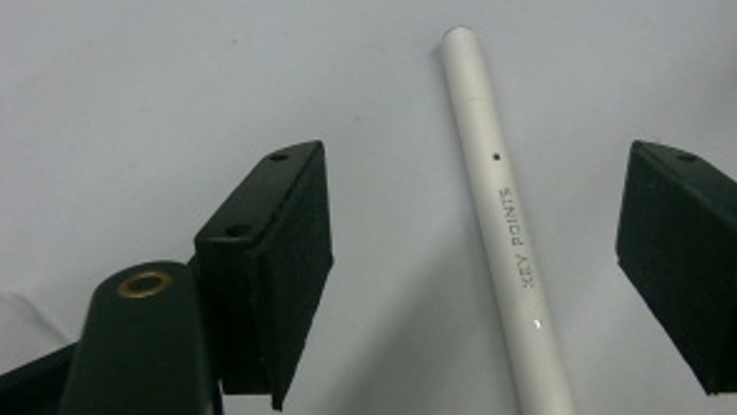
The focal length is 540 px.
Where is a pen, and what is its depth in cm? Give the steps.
Pixel: (513, 256)
Edges: (491, 275), (535, 264)
Apparent size = √((535 − 491)² + (275 − 264)²) = 45 px
Physical size ≈ 1.2 cm
Depth = focal length × physical size ÷ apparent size = 540 × 1.2 ÷ 45 = 14.4 cm
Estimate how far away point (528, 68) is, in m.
0.19
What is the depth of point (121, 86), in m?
0.17
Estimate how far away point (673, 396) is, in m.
0.15
